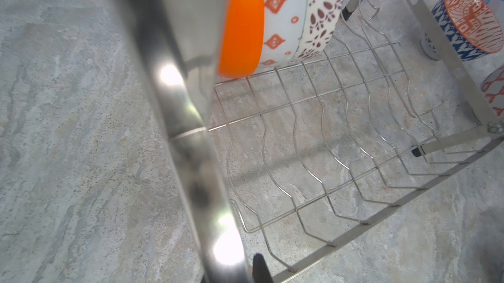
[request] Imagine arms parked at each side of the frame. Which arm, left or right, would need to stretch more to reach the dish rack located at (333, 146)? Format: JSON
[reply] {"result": "left"}
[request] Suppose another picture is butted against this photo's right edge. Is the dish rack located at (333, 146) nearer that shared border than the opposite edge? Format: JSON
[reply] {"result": "yes"}
